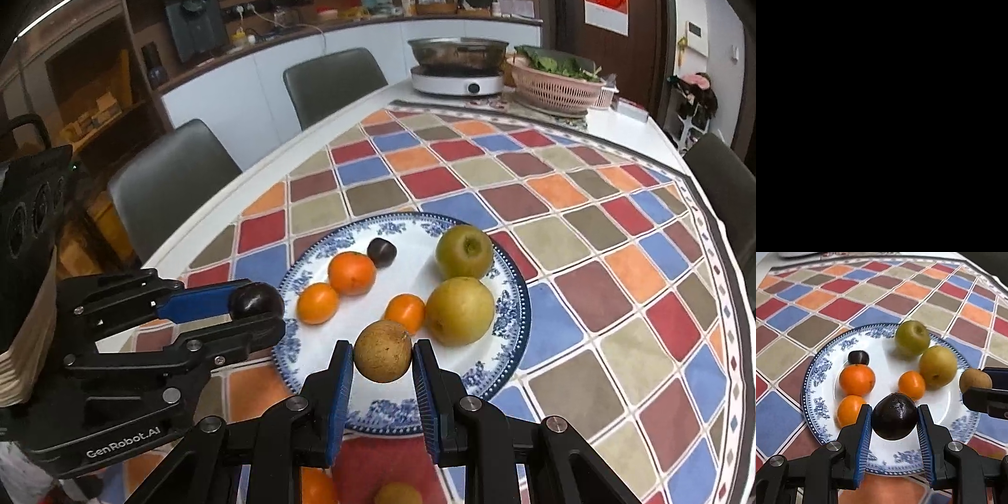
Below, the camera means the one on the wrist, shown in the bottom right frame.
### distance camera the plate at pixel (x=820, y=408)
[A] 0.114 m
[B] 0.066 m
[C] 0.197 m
C

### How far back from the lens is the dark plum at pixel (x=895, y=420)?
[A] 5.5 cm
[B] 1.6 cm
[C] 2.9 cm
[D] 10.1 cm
D

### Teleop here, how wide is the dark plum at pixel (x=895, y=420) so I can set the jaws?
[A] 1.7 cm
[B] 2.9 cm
B

